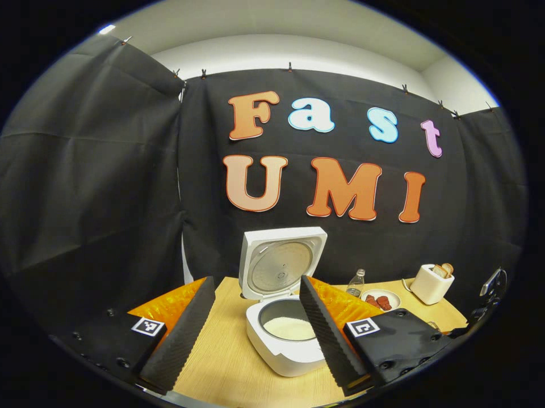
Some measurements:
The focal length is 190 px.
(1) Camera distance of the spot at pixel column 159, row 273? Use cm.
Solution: 72.9cm
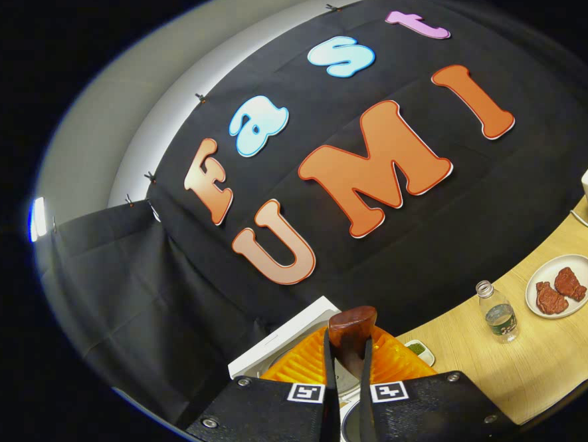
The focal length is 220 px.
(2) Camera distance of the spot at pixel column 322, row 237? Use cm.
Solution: 65.7cm
